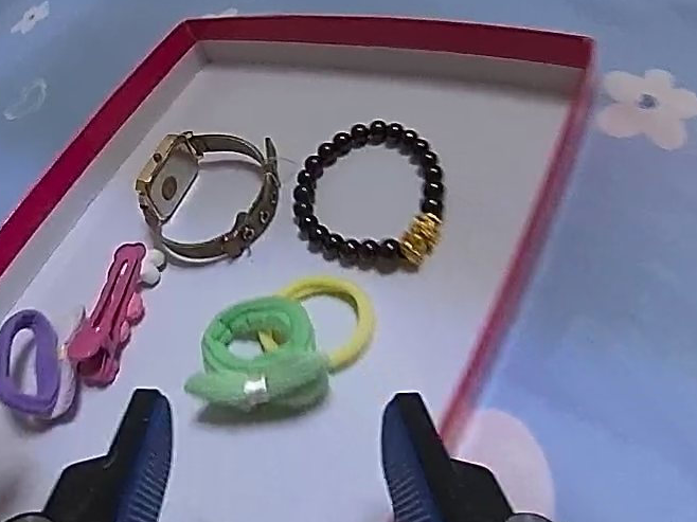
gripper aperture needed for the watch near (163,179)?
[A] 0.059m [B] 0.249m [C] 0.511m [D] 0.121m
A
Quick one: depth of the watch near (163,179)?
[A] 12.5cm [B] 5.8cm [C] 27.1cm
C
